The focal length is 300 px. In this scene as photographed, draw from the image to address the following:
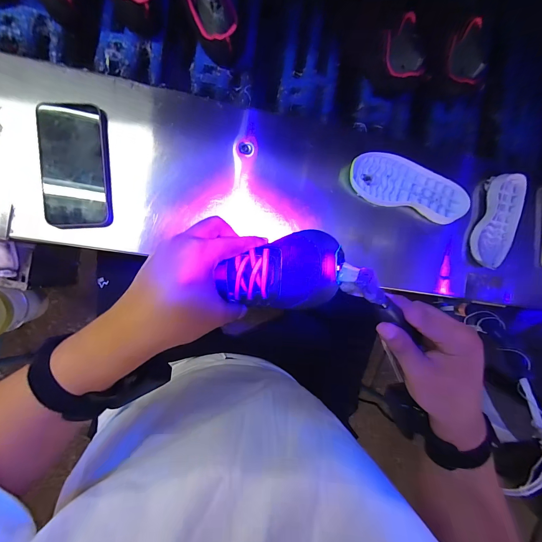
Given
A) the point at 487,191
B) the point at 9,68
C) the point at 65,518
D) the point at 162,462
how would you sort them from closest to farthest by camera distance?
the point at 65,518 < the point at 162,462 < the point at 9,68 < the point at 487,191

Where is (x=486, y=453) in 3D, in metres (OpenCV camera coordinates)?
(0.219, 0.185, 0.303)

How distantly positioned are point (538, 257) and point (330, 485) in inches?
22.33

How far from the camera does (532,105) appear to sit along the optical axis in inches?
22.59

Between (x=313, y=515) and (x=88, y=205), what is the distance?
1.427 ft

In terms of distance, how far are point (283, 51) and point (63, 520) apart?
64.4 cm

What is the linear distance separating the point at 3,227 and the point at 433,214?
63.0cm

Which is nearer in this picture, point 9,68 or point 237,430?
point 237,430

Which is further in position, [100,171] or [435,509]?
[100,171]

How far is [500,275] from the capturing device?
51.2 cm

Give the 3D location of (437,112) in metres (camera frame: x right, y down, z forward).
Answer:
(0.306, -0.291, 0.546)

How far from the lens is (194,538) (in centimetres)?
20.1

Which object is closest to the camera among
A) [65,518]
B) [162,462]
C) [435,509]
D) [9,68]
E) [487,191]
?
[65,518]

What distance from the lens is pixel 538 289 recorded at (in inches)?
26.65

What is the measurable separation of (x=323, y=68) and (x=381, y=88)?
117mm

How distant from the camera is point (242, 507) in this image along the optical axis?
227mm

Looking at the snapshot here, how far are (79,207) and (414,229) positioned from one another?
1.941ft

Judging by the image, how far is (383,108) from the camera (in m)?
0.519

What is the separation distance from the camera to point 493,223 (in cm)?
51.2

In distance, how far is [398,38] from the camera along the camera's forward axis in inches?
17.81

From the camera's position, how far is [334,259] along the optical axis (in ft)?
0.786

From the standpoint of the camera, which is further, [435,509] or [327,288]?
[435,509]

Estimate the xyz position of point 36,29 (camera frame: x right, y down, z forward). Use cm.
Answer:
(-34.3, -35.4, 43.5)
